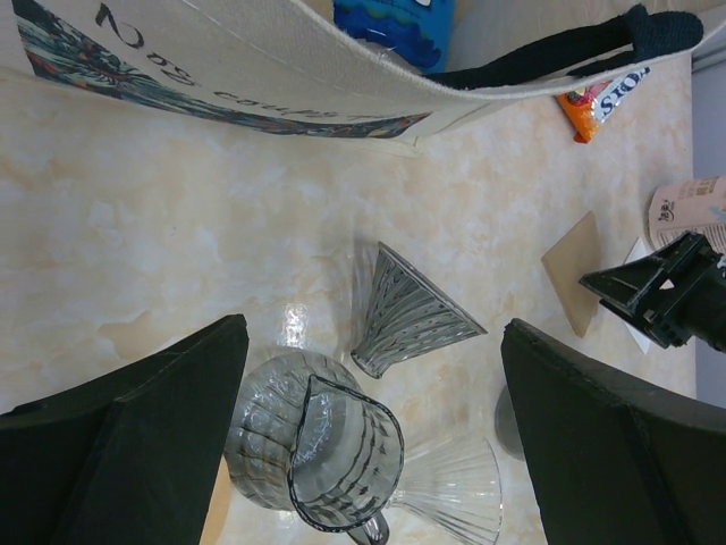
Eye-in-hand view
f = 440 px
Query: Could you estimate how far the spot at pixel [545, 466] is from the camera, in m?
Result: 0.111 m
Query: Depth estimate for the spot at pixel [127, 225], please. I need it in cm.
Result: 28.4 cm
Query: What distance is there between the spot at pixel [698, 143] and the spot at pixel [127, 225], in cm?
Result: 88.6 cm
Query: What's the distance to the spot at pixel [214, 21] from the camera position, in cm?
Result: 10.6 cm
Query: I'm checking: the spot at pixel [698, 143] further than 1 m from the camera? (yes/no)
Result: no
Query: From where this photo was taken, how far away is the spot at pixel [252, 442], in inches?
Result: 10.8 in
